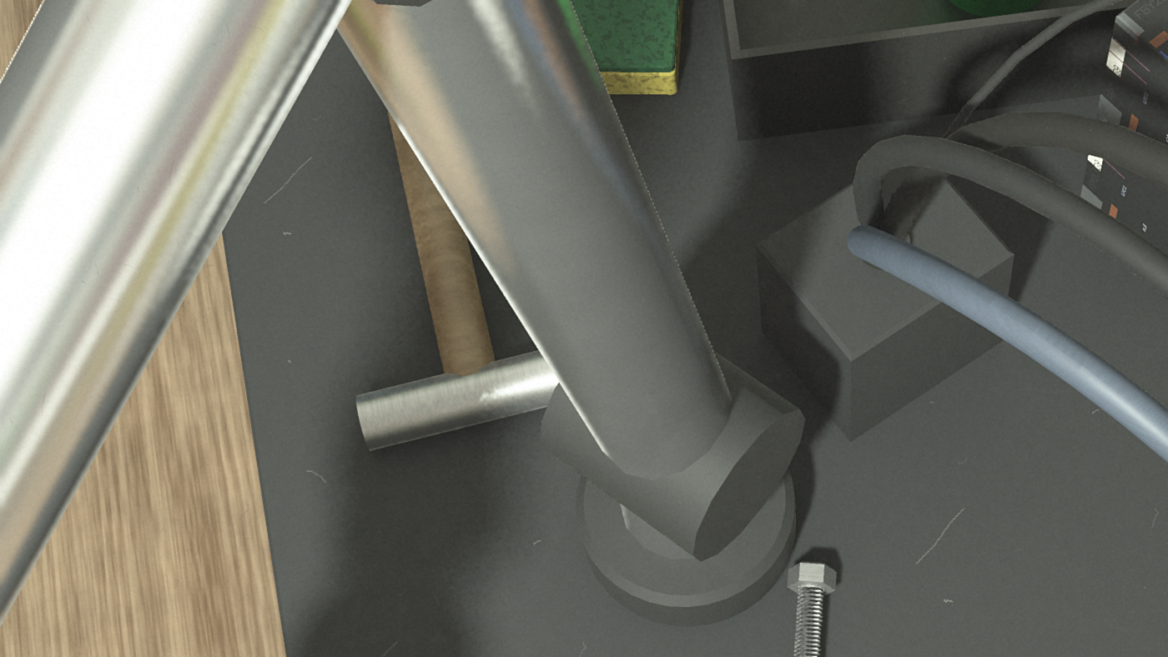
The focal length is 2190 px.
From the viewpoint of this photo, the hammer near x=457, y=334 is 1.04 meters away.
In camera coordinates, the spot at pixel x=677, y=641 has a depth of 0.99 meters.
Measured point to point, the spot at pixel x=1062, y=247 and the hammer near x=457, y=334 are 0.29 meters apart.
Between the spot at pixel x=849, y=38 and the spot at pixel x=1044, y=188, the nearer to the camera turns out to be the spot at pixel x=1044, y=188.
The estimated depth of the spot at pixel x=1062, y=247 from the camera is 1.05 meters.
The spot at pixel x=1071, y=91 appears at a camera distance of 1.08 meters.
